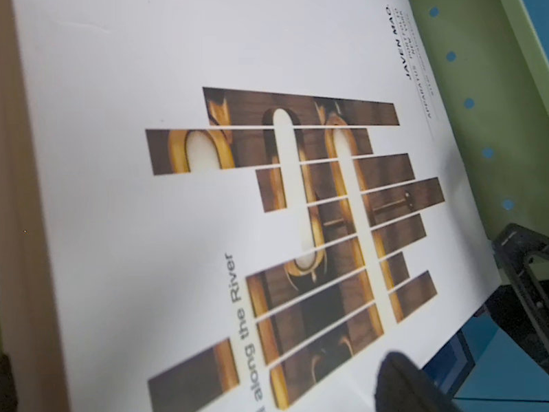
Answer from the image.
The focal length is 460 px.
The range from the camera to the surface at 194,145 is 123 mm.
From the look of it, the surface at 155,164 is 111 mm from the camera.
Looking at the surface at 249,306 and the surface at 295,167, the one further back is the surface at 295,167.
From where the picture was taken, the surface at 429,103 is about 289 mm away.
Between the surface at 245,408 and the surface at 21,47, the one lying at greater depth is the surface at 245,408.
The surface at 245,408 and the surface at 155,164 are 59 mm apart.
